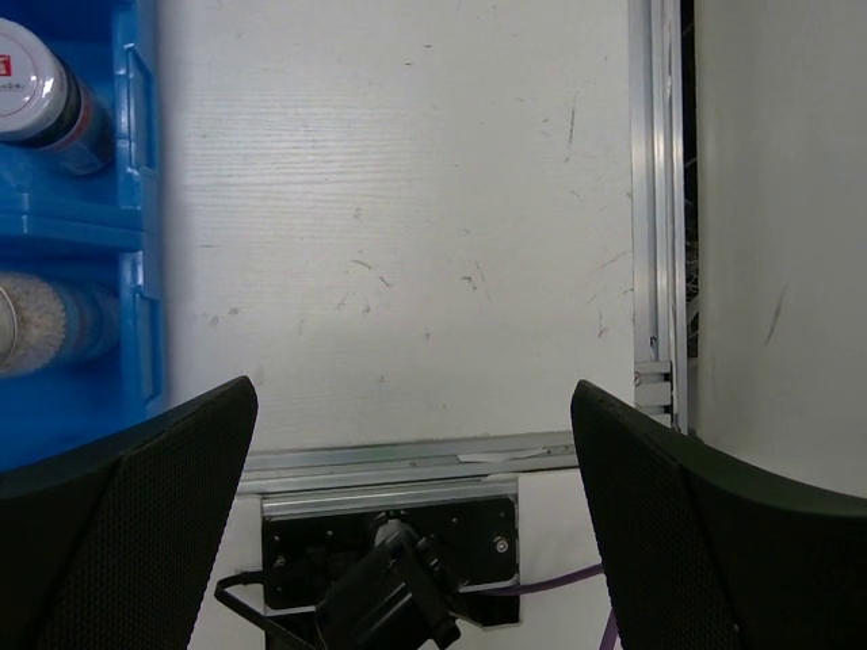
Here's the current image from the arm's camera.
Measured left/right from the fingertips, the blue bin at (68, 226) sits 20 cm left.
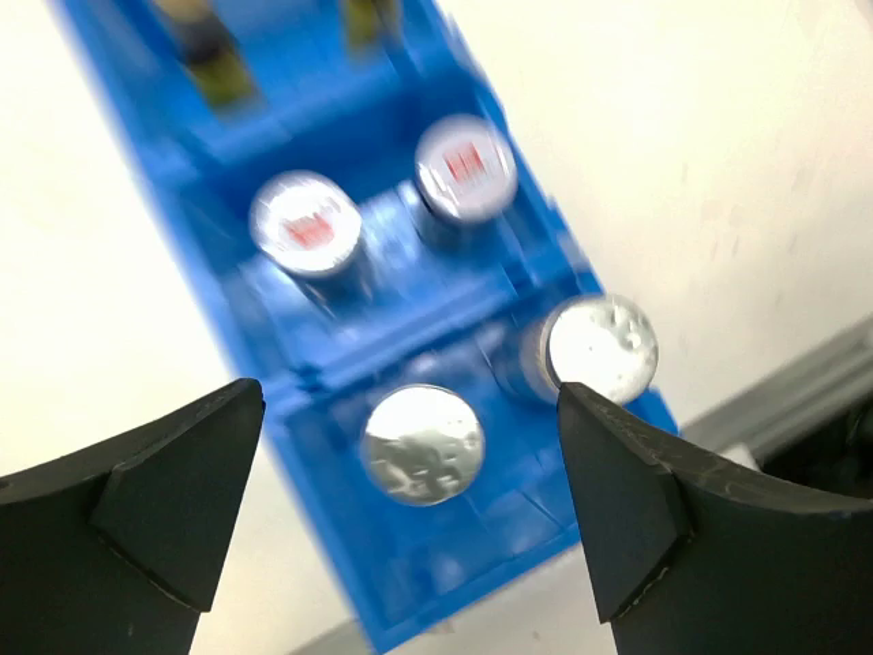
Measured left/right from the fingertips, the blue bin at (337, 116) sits 5 cm left.
